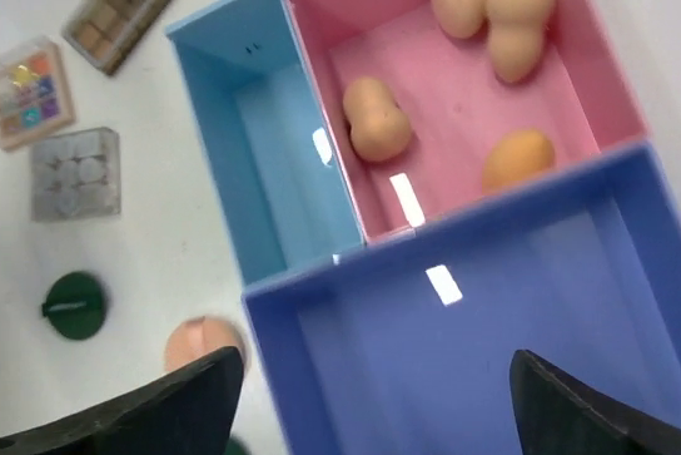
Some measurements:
Is the glitter palette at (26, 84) lost if only the left half of the frame is kept?
Answer: no
Suppose a hand presses on the camera-view right side of the glitter palette and shoves it sideways; will the glitter palette go toward the gripper or away from the gripper?
Answer: away from the gripper
